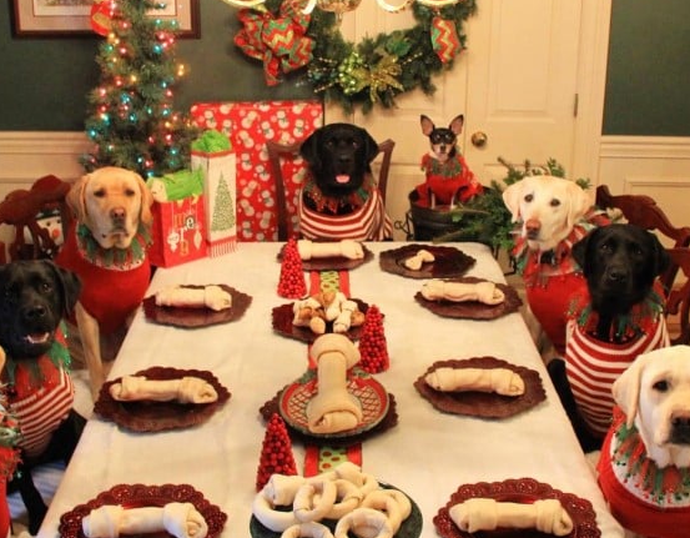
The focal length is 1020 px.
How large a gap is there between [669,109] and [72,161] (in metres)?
2.70

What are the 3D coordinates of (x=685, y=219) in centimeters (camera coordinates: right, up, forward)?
(159, 23, 480)

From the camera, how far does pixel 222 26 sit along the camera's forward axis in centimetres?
446

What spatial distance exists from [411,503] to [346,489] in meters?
0.11

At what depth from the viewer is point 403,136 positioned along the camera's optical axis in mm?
4584

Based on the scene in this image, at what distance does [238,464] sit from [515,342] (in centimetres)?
92

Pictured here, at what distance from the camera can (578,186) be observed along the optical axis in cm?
312

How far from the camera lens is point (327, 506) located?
5.33 feet

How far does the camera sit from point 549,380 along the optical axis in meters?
2.52

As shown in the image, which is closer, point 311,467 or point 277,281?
point 311,467

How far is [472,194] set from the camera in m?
3.95

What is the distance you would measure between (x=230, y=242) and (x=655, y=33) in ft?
7.35

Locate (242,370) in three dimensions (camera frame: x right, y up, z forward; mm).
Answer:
(-257, -254, 2541)

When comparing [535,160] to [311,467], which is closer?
[311,467]

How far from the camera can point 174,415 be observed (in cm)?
228

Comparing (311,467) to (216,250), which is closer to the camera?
(311,467)

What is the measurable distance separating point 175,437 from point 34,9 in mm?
2823

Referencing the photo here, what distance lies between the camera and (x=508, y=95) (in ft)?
15.0

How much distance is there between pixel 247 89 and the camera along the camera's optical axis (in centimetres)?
453

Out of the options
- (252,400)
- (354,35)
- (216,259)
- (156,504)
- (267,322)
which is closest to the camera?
(156,504)

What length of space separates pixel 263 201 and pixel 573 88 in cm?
147

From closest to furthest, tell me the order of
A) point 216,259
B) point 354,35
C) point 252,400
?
point 252,400 → point 216,259 → point 354,35

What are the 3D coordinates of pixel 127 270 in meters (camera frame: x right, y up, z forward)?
(-0.66, 0.00, 3.05)
